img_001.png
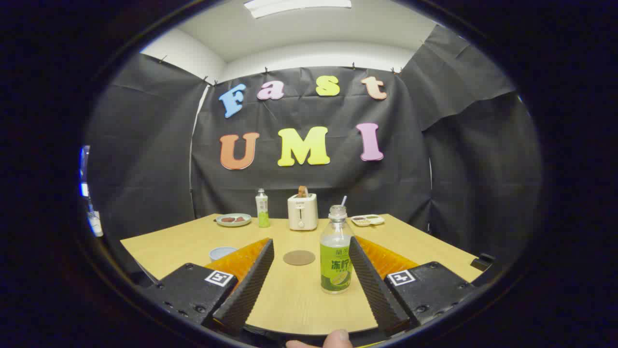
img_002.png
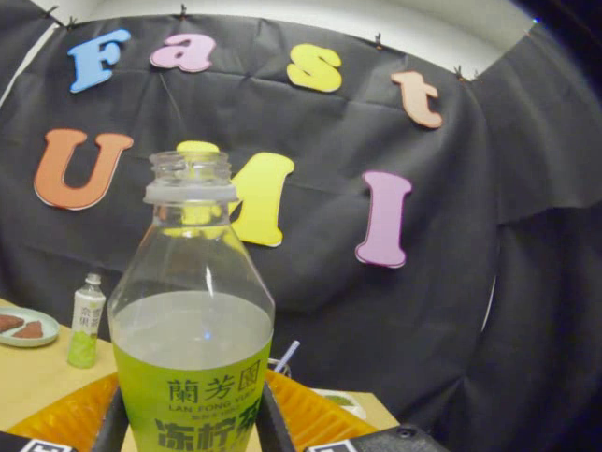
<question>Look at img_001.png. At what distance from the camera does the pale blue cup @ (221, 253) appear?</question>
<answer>25.4 cm</answer>
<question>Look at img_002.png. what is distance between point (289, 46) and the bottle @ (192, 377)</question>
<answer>115.5 cm</answer>
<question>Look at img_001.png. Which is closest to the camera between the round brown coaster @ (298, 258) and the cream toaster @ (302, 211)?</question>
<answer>the round brown coaster</answer>
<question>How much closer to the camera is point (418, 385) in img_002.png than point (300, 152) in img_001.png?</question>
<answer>25.5 cm</answer>
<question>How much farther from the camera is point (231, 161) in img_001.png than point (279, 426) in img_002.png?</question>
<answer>90.7 cm</answer>
